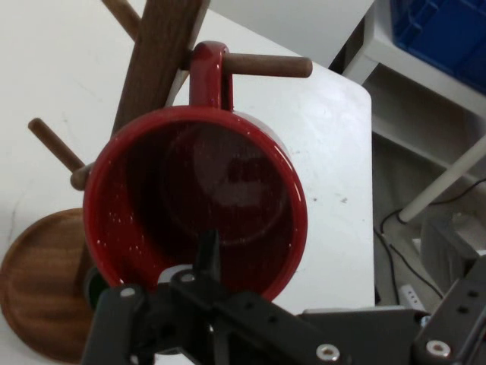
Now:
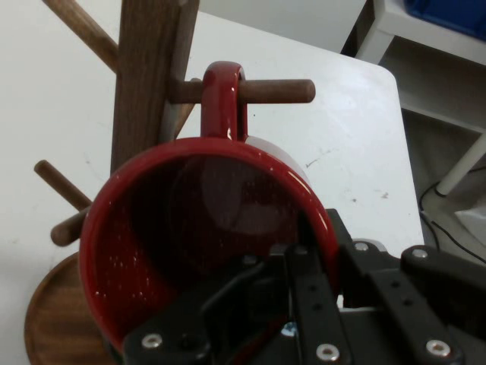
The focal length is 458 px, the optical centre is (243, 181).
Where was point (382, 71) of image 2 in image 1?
[359, 89]
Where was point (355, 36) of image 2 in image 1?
[343, 57]
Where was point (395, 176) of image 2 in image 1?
[356, 185]
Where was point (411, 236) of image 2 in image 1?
[361, 238]
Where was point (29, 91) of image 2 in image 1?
[22, 47]
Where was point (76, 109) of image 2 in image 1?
[64, 71]
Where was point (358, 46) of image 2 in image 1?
[344, 67]
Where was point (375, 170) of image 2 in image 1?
[338, 176]
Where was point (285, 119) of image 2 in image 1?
[262, 116]
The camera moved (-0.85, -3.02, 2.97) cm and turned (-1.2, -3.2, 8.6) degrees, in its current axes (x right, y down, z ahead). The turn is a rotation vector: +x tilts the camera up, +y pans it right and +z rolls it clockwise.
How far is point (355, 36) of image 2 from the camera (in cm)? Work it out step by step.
Same point in image 1: (343, 57)
Lens distortion: small
Without the rotation = (343, 57) rotated by (1.2, 3.2, -8.6) degrees = (350, 29)
Shift in y = 29 - 36 = -7 px, too small to triangulate
Estimated depth: about 161.6 cm
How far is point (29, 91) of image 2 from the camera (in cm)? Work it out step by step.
Same point in image 1: (22, 47)
Lens distortion: small
Without the rotation = (22, 47) rotated by (1.2, 3.2, -8.6) degrees = (34, 72)
Shift in y = 72 - 91 = -19 px
Pixels from centre = 72 - 181 = -109 px
Depth = (focal length * move down - pixels from centre * move ahead) / shift = (458 * (-3.02) - (-109) * 2.97) / (-19) = (-1383.16 - (-323.73)) / (-19) = -1059.43 / (-19) = 55.8 cm
